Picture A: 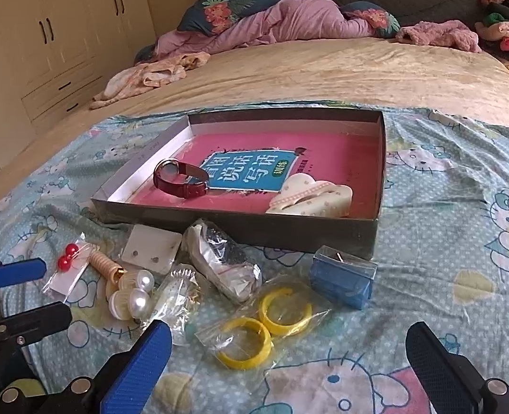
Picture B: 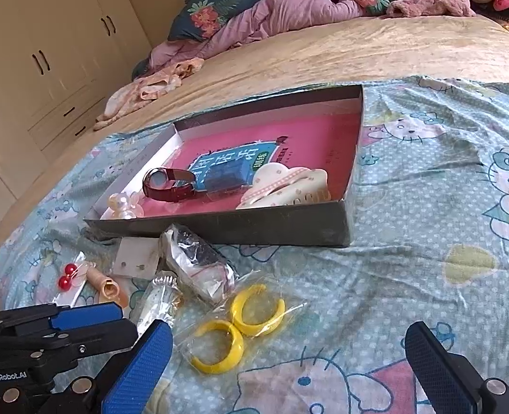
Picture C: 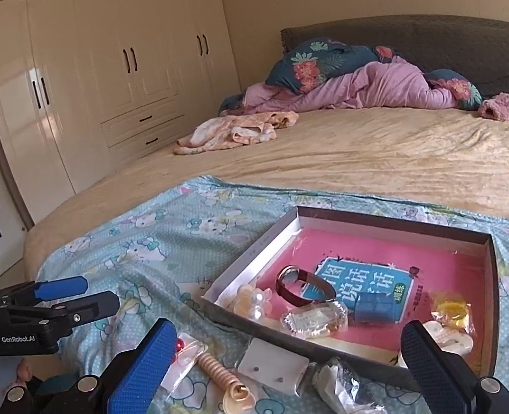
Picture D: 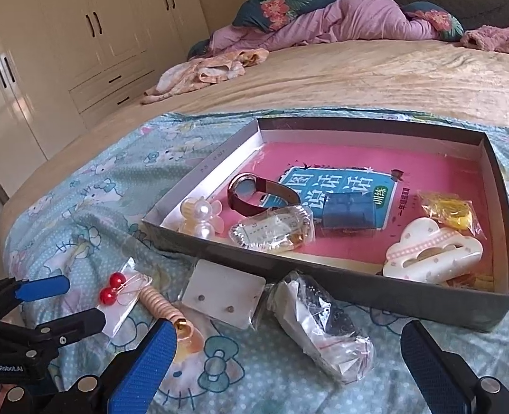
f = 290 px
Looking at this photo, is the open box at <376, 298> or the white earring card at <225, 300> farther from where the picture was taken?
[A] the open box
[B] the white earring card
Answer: B
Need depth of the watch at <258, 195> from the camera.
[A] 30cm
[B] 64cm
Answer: A
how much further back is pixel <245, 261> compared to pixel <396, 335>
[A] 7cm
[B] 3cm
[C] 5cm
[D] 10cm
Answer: C
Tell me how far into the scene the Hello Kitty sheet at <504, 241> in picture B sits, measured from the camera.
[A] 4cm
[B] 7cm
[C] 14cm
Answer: C
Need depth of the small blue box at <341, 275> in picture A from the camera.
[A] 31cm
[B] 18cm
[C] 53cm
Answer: B
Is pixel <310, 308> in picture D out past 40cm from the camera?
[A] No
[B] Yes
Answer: A
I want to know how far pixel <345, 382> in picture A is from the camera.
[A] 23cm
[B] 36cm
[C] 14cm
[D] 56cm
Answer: C
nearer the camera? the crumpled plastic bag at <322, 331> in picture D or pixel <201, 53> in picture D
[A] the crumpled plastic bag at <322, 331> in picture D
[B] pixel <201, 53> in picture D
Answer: A
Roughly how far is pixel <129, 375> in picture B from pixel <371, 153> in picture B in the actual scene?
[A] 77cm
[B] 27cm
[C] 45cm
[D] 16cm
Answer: B
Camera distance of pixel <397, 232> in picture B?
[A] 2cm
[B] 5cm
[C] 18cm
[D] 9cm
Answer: C
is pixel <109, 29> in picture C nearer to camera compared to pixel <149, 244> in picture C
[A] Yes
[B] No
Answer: B
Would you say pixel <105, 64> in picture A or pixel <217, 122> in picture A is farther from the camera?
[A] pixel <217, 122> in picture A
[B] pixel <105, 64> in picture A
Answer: B
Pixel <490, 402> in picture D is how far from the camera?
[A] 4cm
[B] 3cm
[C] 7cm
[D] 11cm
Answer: A
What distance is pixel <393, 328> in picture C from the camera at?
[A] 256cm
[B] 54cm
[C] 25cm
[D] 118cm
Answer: C
